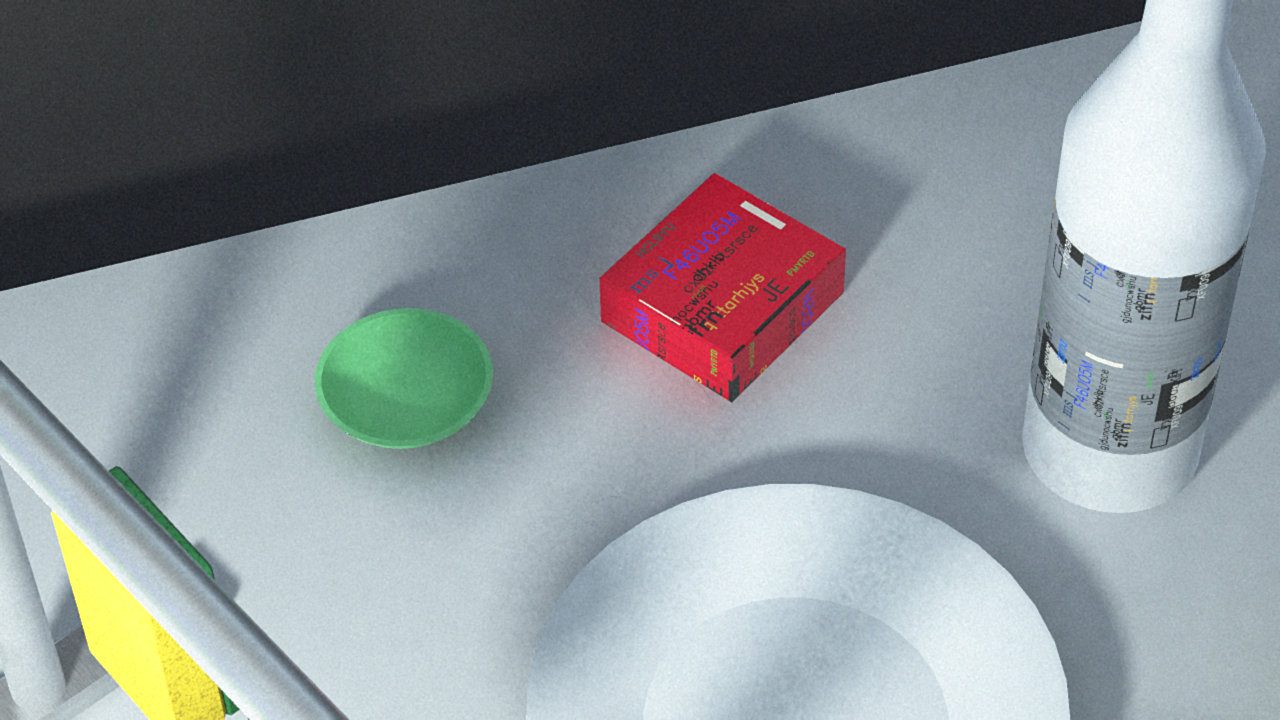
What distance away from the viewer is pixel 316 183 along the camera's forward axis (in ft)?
4.833

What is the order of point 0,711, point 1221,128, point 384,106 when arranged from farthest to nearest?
point 384,106 → point 0,711 → point 1221,128

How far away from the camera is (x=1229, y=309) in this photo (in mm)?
1150

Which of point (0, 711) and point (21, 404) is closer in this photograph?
point (21, 404)

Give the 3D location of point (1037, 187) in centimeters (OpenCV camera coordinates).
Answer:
(18.4, -8.0, 134.2)

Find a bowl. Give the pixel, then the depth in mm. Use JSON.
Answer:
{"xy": [403, 377], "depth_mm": 1270}

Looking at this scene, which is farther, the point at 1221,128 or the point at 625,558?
the point at 625,558

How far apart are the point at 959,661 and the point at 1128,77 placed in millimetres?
251

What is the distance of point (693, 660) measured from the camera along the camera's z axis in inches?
46.20

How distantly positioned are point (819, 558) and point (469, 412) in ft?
0.537

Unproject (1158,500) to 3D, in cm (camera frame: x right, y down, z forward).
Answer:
(21.8, 5.9, 122.2)

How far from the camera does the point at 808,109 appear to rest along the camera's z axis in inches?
54.21

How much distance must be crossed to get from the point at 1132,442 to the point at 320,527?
0.340 meters

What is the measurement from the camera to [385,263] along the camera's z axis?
4.326 feet

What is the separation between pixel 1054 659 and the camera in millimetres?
1151

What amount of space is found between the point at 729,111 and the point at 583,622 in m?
0.434

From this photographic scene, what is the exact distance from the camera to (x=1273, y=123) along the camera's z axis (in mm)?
1366

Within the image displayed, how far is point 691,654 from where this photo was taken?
1.175m
